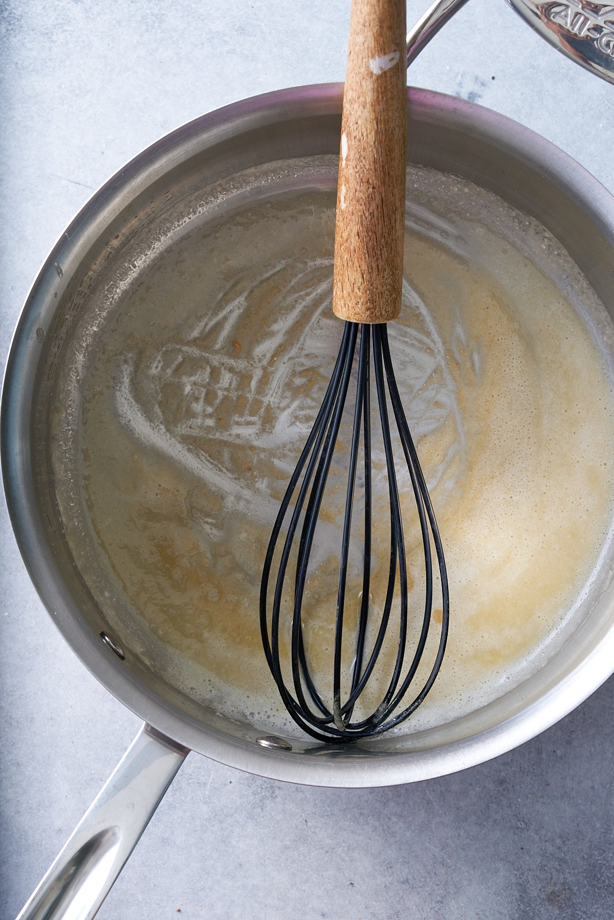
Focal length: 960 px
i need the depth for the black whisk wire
roughly 32.6 cm
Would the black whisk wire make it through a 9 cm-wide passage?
yes
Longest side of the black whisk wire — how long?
roughly 14.0 cm
